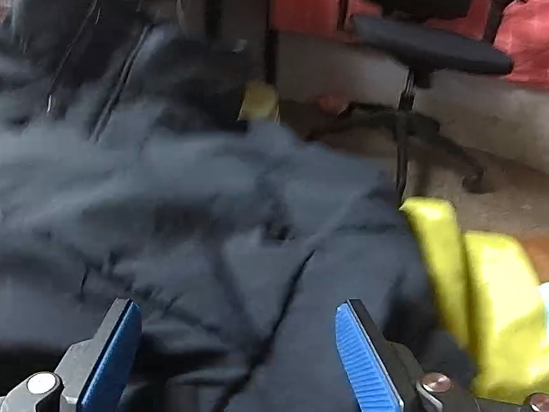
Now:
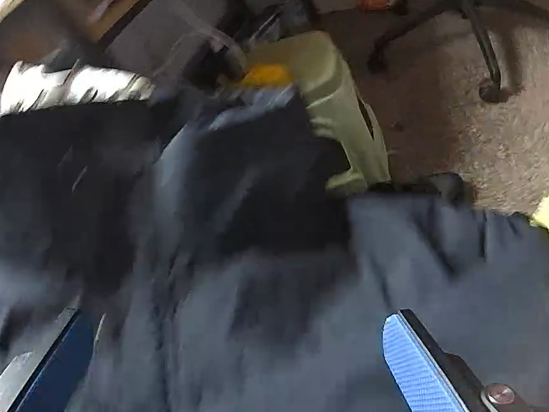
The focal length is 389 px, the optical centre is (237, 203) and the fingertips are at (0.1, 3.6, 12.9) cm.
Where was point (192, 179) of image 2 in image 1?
[163, 53]
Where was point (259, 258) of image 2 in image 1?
[181, 108]
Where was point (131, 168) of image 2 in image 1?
[128, 30]
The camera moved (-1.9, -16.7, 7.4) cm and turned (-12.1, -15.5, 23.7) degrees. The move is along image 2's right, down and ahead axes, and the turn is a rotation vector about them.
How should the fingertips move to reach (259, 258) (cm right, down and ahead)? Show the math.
Same point in image 1: (181, 108)
Lens distortion: small
Corrected for the turn = (181, 108) rotated by (12.1, 15.5, -23.7) degrees = (231, 30)
Parallax in y = 30 - 258 = -228 px
Pixels from centre = 30 - 203 = -173 px
Depth = (focal length * move down - pixels from centre * move ahead) / parallax = (389 * (-16.7) - (-173) * 7.4) / (-228) = (-6496.3 - (-1280.2)) / (-228) = -5216.1 / (-228) = 22.9 cm
Right of the camera = (x - centre x) * depth / focal length = (259 - 237) * 22.9 / 389 = 1.3 cm
Down from the camera = (y - centre y) * depth / focal length = (258 - 203) * 22.9 / 389 = 3.2 cm
From the fingertips = (right, down, depth) - fingertips = (1.3, 3.2, 22.9) - (0.1, 3.6, 12.9) = (1.2, -0.4, 10.0) cm
Would closing now pinch that exact spot? no
